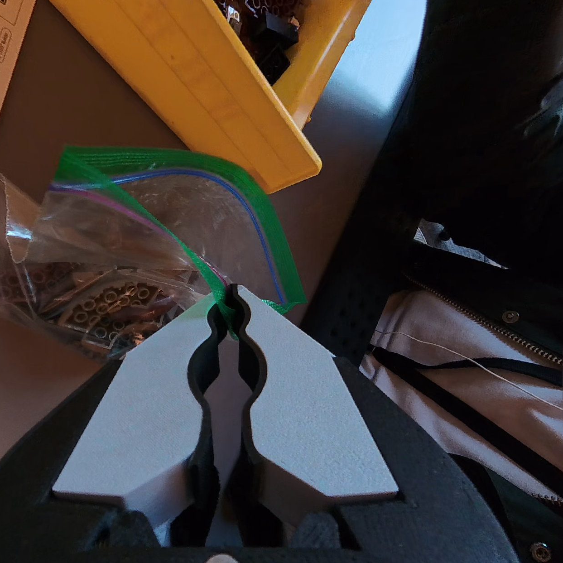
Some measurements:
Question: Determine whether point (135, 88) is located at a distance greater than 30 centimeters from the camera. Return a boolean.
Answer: False

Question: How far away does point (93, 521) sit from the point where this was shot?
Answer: 5.3 centimeters

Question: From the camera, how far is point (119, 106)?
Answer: 21.6 centimeters

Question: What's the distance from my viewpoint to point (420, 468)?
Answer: 6.9 centimeters

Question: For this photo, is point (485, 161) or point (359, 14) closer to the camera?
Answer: Point (359, 14)

